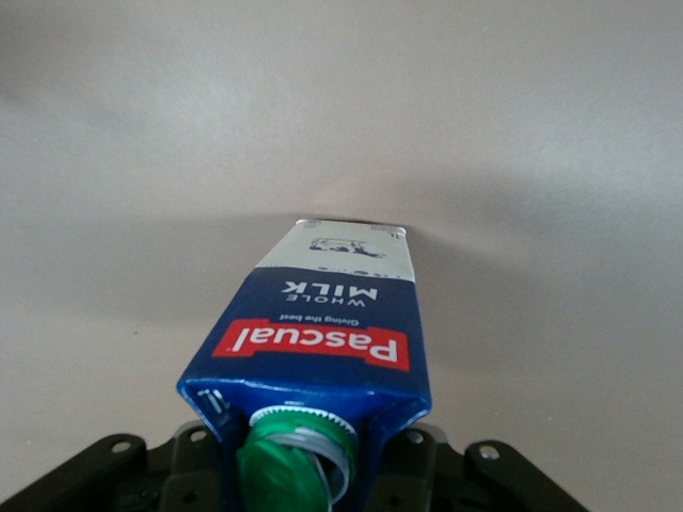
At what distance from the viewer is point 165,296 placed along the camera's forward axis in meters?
0.33

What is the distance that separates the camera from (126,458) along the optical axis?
10.4cm

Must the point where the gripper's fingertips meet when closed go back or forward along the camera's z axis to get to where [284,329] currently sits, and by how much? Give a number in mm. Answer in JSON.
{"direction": "back", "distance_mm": 32}

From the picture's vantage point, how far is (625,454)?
0.36 metres

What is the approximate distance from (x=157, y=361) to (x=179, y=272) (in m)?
0.08

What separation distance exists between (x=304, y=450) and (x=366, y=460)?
0.064ft

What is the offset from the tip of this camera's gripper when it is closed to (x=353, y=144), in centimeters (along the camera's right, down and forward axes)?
(1.7, -14.6, 13.3)

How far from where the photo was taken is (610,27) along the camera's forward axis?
0.901ft

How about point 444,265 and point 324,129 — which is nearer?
point 324,129

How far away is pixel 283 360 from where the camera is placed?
117 mm

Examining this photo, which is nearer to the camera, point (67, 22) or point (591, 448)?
point (67, 22)

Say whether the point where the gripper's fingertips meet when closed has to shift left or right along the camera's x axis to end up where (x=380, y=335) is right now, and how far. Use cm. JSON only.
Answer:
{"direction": "right", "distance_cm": 2.2}

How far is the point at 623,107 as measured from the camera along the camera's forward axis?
0.29m

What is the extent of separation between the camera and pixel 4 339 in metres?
0.34

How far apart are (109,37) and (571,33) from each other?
0.32 m

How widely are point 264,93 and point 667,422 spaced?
0.42 metres

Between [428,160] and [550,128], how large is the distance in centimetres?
8.8

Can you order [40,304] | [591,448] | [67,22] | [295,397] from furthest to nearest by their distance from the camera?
[591,448], [40,304], [67,22], [295,397]

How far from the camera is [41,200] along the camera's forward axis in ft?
1.02

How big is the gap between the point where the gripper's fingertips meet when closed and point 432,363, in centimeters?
19.7

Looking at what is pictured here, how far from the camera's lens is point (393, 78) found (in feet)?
0.94

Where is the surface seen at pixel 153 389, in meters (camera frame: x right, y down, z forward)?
(-0.165, 0.111, 0.353)

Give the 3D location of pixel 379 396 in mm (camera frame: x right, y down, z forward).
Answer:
(9, 36, 110)

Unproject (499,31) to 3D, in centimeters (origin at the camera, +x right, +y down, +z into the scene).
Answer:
(10.5, -15.5, 27.7)

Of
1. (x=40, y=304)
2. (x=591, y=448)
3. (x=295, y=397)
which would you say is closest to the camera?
(x=295, y=397)

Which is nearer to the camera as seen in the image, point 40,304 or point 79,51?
point 79,51

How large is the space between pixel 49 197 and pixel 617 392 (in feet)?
1.58
